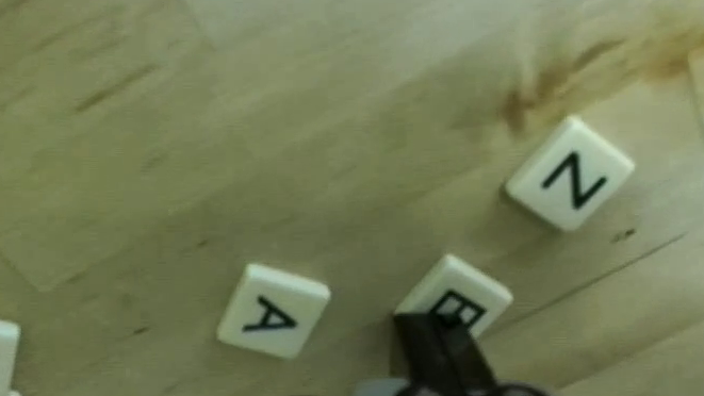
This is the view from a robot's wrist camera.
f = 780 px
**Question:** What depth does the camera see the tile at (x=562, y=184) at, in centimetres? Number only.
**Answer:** 15.4

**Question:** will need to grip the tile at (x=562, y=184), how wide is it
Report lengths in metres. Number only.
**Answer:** 0.019

